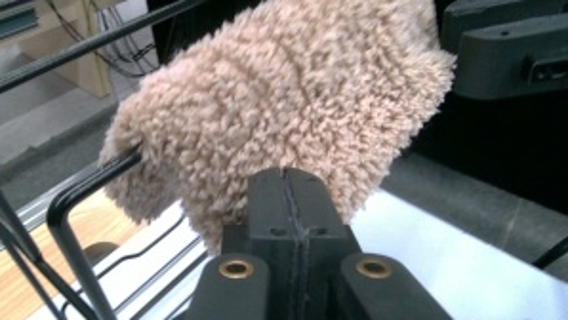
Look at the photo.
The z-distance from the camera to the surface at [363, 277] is seven centimetres.
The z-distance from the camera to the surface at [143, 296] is thirty-four centimetres.
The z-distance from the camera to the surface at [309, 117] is thirteen centimetres.
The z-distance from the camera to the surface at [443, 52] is seventeen centimetres.
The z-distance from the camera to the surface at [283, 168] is twelve centimetres.
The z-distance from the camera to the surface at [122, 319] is thirty-three centimetres.
